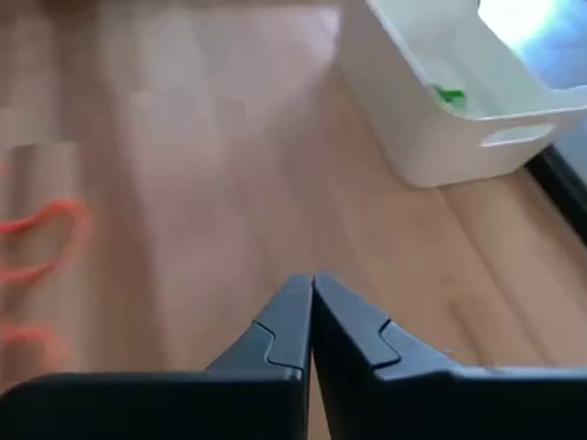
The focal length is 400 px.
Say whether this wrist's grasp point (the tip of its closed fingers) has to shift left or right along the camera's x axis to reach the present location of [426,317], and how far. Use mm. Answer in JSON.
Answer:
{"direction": "right", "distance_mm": 80}

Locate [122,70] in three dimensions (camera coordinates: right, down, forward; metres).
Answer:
(-0.145, -0.127, 0.329)

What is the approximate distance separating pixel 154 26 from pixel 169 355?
308 mm

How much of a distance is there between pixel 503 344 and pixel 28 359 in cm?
28.0

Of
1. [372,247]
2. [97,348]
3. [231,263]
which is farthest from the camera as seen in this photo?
[372,247]

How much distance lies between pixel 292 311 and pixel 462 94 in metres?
0.37

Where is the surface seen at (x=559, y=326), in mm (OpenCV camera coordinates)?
(180, 72, 274)

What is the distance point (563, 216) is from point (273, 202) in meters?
0.24

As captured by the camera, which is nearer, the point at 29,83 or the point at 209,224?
the point at 209,224

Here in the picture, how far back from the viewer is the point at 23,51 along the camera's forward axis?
319 millimetres

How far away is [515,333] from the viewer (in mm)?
265

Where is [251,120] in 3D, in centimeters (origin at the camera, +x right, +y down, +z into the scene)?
(-3.5, -8.2, 32.5)

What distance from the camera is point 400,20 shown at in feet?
1.28

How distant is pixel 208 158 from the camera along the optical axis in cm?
29.5

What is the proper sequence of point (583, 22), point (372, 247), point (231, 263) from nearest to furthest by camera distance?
point (231, 263)
point (372, 247)
point (583, 22)

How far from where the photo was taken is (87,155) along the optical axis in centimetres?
27.5

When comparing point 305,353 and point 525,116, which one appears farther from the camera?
point 525,116

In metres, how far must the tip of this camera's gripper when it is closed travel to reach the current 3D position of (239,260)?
0.15

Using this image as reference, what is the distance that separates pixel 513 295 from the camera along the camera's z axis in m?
0.28

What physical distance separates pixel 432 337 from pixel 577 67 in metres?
2.56

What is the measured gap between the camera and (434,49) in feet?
1.36

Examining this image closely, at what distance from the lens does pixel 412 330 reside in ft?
0.83

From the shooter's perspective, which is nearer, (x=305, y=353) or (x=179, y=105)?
(x=305, y=353)

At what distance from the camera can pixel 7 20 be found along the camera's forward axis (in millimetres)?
336

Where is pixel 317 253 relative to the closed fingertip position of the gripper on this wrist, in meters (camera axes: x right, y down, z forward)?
(0.010, 0.004, 0.159)

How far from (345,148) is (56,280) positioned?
228mm

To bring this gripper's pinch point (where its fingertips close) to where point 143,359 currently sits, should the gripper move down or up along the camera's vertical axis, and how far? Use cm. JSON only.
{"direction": "down", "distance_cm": 5.8}
